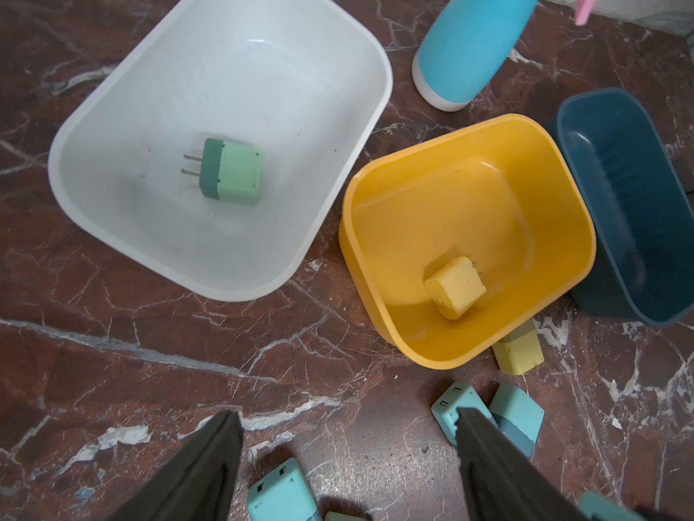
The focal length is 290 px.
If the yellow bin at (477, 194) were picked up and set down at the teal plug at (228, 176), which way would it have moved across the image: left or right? left
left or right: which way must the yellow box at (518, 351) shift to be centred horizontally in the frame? left
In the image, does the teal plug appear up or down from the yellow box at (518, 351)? up
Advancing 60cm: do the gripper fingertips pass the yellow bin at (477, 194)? yes
